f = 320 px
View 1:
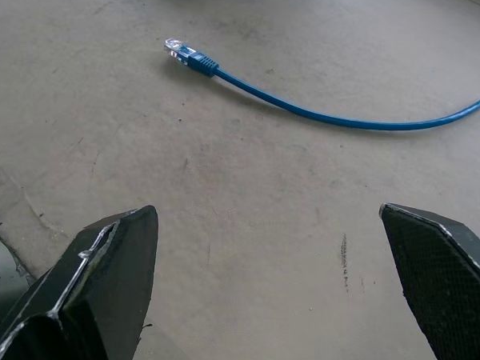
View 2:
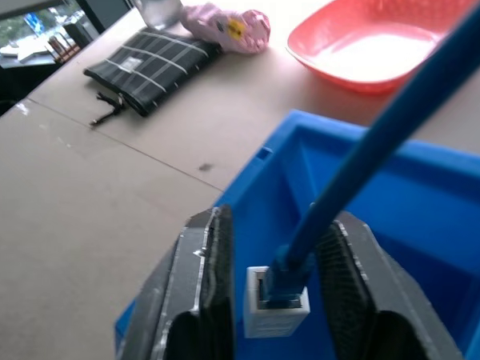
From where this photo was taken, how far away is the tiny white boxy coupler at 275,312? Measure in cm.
The tiny white boxy coupler at 275,312 sits about 9.2 cm away.

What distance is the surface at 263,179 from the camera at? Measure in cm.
About 17.0 cm.

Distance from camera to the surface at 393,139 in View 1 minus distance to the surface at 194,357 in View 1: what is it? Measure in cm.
Roughly 7.2 cm.

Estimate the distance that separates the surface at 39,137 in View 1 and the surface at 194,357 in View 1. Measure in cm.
About 13.1 cm.

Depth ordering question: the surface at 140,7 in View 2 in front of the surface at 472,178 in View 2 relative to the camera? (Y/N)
N.

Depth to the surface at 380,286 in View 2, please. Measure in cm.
Maybe 6.2 cm.

